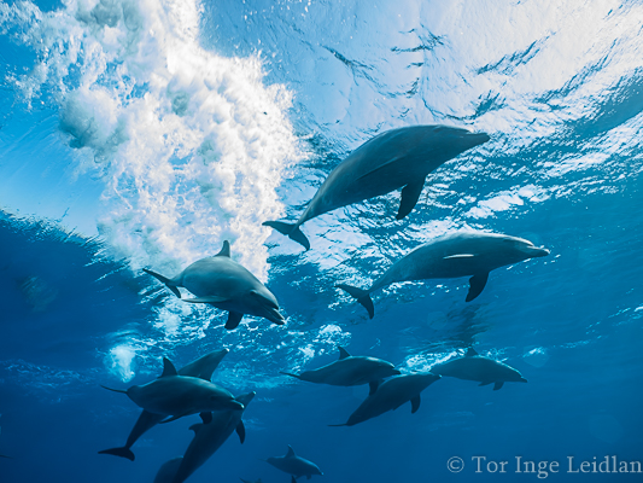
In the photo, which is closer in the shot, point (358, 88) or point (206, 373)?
point (206, 373)

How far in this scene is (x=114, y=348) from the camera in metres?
18.3

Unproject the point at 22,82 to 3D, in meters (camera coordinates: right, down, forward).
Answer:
(-5.78, -3.06, 6.20)

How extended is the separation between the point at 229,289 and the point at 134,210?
801cm

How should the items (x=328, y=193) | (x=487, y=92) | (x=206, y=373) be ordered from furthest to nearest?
(x=487, y=92) > (x=206, y=373) > (x=328, y=193)

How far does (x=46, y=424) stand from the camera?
1341 inches

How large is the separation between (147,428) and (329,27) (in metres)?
7.13

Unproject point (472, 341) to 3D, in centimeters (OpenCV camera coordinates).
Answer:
(913, 605, 2066)

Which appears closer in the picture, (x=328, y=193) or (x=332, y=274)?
(x=328, y=193)

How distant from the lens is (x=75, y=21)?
5460 millimetres

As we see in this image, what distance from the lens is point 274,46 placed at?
5985mm

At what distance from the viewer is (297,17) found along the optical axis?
561 cm

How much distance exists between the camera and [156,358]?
19975 mm

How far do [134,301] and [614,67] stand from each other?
16.7 m

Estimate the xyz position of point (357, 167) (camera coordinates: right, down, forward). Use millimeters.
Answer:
(322, -668, 3017)

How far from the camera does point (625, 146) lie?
29.2ft

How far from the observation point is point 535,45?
251 inches

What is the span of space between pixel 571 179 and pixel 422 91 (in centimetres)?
590

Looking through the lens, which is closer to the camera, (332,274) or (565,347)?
(332,274)

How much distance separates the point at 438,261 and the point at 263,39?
502 centimetres

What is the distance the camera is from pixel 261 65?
20.6 ft

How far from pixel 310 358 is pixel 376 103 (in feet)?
57.6

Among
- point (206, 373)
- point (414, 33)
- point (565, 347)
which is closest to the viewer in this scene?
point (206, 373)
